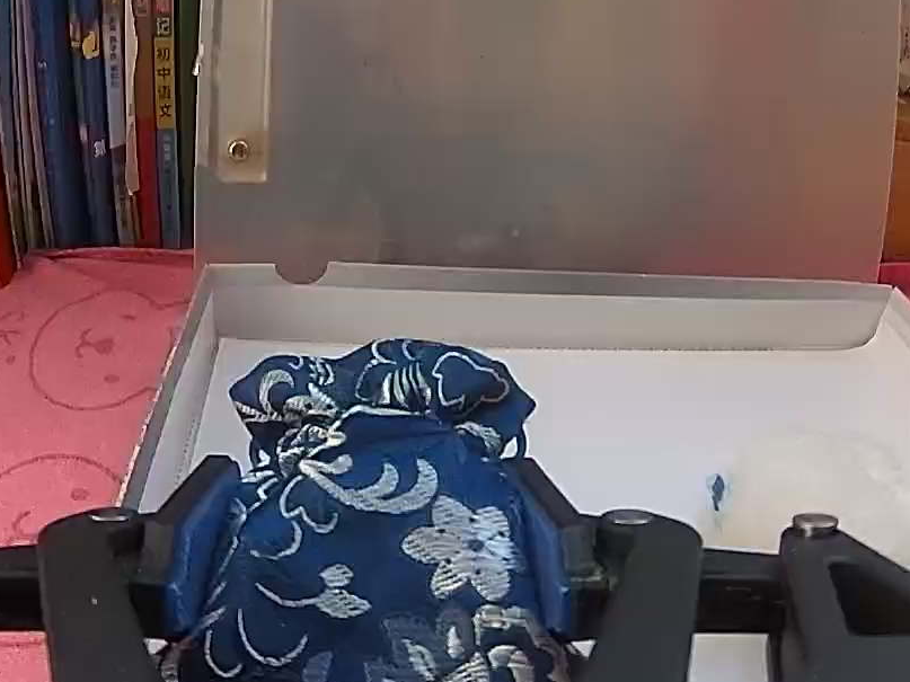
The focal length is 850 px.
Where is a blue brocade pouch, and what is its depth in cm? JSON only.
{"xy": [372, 529], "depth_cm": 11.9}
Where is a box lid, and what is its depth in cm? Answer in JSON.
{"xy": [542, 46], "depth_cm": 33.9}
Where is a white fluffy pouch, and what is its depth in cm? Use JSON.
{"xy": [857, 495], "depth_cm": 20.4}
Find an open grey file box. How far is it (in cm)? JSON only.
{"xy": [767, 304], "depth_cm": 32.3}
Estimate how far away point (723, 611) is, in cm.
9.2
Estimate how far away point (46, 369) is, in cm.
31.0
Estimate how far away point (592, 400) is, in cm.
29.9
